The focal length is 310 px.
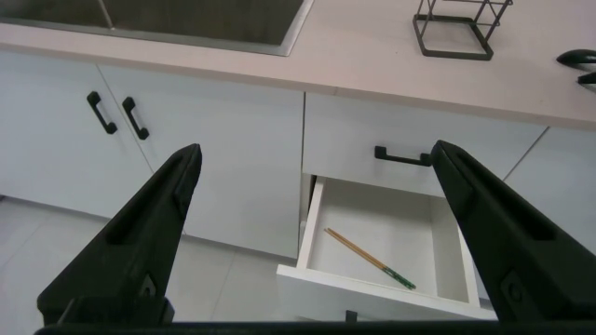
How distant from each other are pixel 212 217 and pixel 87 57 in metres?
0.502

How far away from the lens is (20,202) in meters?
1.231

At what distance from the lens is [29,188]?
3.416 ft

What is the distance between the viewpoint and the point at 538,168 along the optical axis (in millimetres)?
521

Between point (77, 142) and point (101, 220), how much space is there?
0.541m

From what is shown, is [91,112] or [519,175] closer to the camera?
[519,175]

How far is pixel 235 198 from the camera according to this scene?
78.8 centimetres

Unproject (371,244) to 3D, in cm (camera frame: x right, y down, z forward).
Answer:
(18.2, 17.9, 74.7)

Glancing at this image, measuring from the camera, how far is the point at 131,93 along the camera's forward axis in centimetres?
59.5

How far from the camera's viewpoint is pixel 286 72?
493 millimetres

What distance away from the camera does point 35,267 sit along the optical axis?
42.64 inches

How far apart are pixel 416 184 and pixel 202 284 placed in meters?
0.779

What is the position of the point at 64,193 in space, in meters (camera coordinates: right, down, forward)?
(-0.761, 0.073, 1.000)

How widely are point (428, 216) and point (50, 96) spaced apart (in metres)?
0.929

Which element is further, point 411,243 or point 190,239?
point 190,239

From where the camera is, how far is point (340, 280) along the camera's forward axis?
514mm

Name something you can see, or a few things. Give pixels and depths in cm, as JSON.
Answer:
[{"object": "open drawer", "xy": [437, 243], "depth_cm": 72.6}]

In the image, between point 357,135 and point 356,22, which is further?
point 356,22
